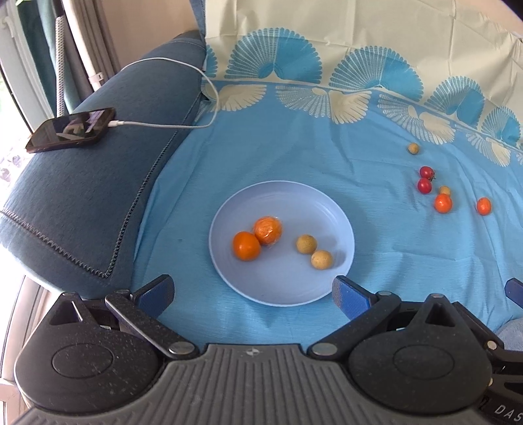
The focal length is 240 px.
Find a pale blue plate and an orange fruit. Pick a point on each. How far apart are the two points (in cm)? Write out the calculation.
Pale blue plate: pixel (282, 278), depth: about 30.8 cm
Orange fruit: pixel (267, 228), depth: about 31.8 cm
Gap in the image plane: about 6.7 cm
Depth gap = 31.8 - 30.8 = 1.0 cm
Straight-line distance = sqrt(gap in the image plane^2 + depth gap^2) = sqrt(6.7^2 + 1.0^2) = 6.8 cm
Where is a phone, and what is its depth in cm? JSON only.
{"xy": [82, 128], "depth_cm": 26.1}
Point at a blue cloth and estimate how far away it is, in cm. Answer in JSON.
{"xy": [413, 251], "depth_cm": 31.7}
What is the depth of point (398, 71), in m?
0.496
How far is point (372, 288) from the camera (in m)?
0.288
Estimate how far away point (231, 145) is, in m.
0.469
